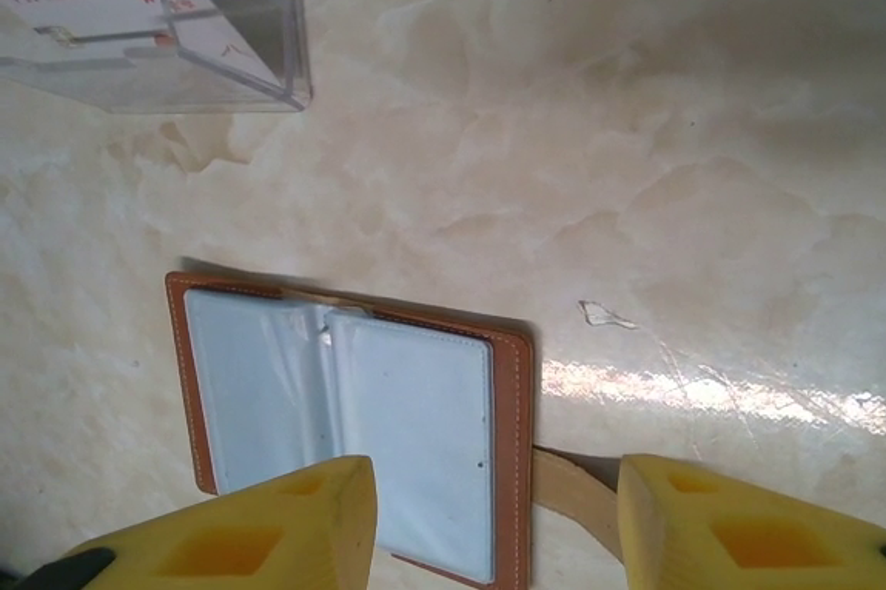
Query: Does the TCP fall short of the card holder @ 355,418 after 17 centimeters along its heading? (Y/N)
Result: N
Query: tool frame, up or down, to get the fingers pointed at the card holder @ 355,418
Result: down
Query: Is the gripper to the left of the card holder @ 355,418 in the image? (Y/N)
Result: N
